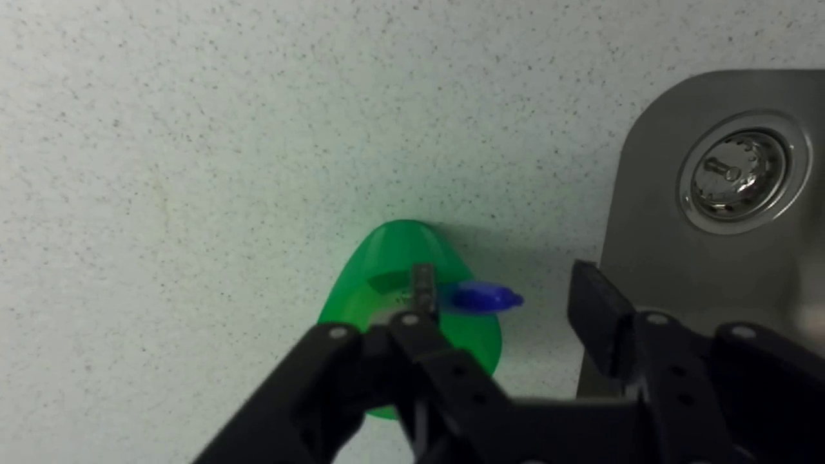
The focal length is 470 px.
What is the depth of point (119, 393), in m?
0.303
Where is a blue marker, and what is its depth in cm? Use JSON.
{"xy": [485, 298], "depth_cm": 19.1}
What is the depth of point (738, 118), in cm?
23.8
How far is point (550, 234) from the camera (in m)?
0.266
